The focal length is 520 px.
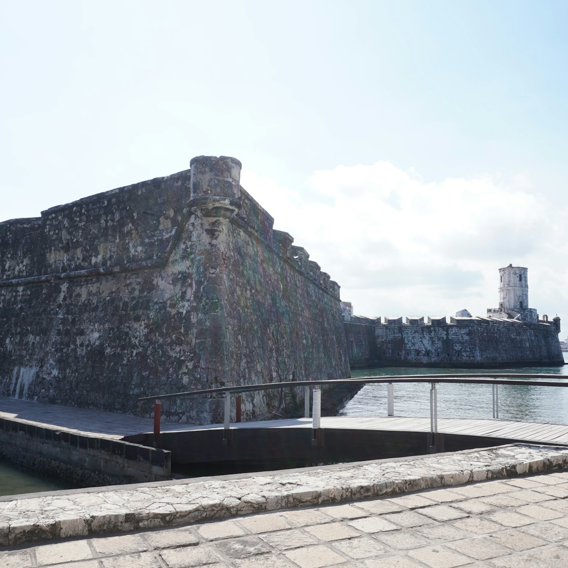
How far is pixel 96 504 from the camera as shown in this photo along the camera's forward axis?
3000 mm

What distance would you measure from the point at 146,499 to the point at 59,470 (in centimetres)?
592

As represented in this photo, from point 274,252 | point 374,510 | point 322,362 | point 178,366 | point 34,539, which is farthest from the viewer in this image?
point 322,362

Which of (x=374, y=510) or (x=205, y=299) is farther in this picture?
(x=205, y=299)

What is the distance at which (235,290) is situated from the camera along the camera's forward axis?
1058 centimetres

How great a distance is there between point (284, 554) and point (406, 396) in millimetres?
20049

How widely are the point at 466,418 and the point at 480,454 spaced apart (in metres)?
2.73

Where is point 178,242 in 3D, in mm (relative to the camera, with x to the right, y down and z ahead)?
(-2153, -849, 10523)

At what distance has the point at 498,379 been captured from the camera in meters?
6.20

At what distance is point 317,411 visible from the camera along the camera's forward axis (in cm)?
682

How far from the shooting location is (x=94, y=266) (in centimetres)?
1212

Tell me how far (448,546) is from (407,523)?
0.36 meters

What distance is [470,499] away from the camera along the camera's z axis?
3.44 metres

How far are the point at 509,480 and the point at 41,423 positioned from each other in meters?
7.91

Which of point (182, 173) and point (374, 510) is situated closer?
point (374, 510)

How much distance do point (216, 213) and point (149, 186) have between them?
2.19 metres

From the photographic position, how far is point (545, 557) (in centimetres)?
250

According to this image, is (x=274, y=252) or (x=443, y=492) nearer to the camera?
(x=443, y=492)

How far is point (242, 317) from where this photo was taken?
10.7 m

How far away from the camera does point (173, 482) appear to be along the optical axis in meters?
3.54

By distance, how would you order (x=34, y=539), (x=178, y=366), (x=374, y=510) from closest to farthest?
(x=34, y=539), (x=374, y=510), (x=178, y=366)

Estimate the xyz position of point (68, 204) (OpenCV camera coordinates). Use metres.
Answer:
(-5.34, -1.98, 12.82)

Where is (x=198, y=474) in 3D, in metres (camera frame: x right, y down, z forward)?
(-1.24, 2.77, 7.51)
